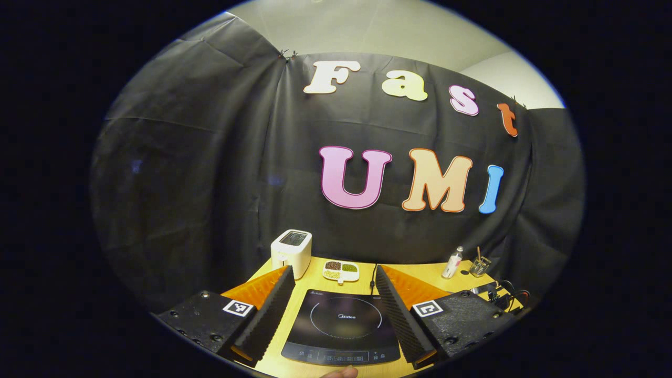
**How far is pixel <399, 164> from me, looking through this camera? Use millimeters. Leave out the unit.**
708

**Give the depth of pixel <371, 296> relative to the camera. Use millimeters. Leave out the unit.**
464

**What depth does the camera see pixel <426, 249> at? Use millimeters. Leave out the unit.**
742

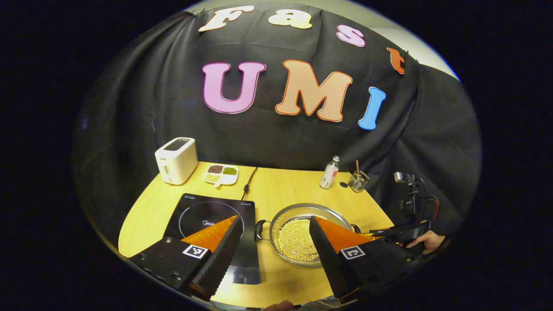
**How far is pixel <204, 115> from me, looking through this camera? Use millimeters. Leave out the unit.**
618

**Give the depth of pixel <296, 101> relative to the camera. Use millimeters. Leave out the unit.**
587

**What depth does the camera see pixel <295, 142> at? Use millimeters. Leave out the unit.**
716

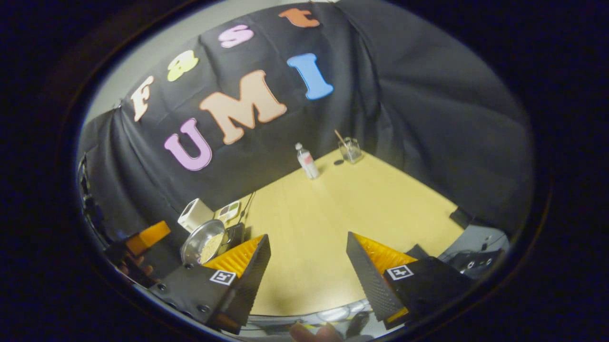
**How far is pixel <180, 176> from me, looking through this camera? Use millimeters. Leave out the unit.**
694

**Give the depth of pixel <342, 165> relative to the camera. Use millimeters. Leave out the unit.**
735

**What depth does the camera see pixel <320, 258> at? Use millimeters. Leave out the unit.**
349

